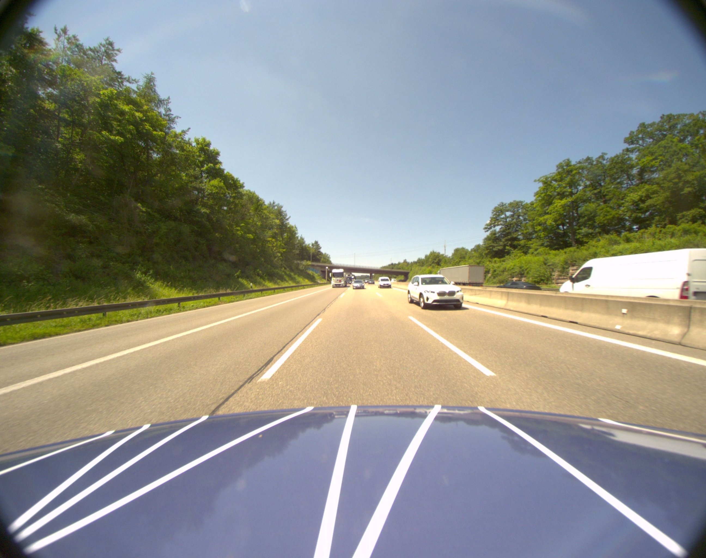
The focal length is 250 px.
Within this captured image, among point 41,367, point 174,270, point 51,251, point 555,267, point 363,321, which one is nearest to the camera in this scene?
point 41,367

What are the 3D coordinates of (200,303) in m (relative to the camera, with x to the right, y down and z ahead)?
(-9.82, 1.36, 15.84)

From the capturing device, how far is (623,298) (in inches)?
396

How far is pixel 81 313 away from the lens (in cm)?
871

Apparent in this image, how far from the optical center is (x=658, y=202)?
35191 millimetres

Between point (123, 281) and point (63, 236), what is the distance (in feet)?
15.2

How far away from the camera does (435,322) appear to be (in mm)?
8980

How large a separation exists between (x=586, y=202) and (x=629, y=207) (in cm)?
2450

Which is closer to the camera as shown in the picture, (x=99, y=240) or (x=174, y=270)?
(x=99, y=240)

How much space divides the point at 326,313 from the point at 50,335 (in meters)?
9.10

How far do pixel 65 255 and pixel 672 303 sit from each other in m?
27.9

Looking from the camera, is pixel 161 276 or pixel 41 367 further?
pixel 161 276

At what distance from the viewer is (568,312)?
7.82m

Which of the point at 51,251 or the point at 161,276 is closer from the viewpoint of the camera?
the point at 51,251

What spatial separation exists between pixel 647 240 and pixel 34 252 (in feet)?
164

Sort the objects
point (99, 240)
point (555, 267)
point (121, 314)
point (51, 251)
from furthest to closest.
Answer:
point (555, 267), point (99, 240), point (51, 251), point (121, 314)

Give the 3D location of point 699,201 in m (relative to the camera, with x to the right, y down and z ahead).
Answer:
(46.44, -10.77, 33.34)

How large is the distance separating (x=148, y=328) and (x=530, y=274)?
4831cm

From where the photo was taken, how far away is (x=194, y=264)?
25.3 meters

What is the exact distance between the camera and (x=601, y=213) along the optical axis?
44.6 m

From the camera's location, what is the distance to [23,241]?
531 inches

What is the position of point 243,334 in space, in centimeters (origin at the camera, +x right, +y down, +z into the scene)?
(-350, 165, 785)

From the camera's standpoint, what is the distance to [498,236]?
76.4 metres
